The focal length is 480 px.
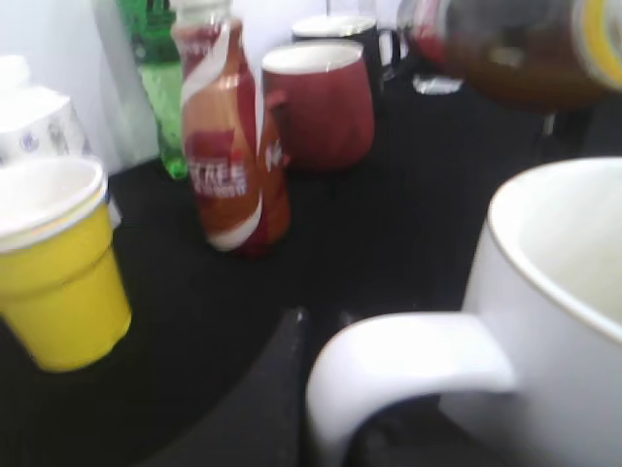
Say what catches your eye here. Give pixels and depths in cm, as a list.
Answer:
- red mug (321,102): 34.0 cm

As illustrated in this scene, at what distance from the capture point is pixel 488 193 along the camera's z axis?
31.7 centimetres

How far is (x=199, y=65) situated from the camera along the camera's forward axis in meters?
0.244

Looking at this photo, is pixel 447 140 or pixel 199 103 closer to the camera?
pixel 199 103

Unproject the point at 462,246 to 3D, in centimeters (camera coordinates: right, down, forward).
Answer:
(8.6, 1.7, 27.2)

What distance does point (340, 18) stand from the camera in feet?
1.592

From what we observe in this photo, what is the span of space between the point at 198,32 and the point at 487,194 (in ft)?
0.666

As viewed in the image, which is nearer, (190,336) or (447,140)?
(190,336)

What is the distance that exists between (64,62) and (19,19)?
39 mm

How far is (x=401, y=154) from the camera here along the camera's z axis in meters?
0.383

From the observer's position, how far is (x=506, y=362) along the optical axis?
2.82 inches

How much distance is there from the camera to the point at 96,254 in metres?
0.210

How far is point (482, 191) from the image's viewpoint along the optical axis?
1.050ft

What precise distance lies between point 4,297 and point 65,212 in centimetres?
4.6

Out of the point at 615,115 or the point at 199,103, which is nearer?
the point at 199,103

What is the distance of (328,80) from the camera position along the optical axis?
336mm

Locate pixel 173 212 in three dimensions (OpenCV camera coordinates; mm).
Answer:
(-98, -3, 341)

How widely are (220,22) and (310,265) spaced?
0.445 feet
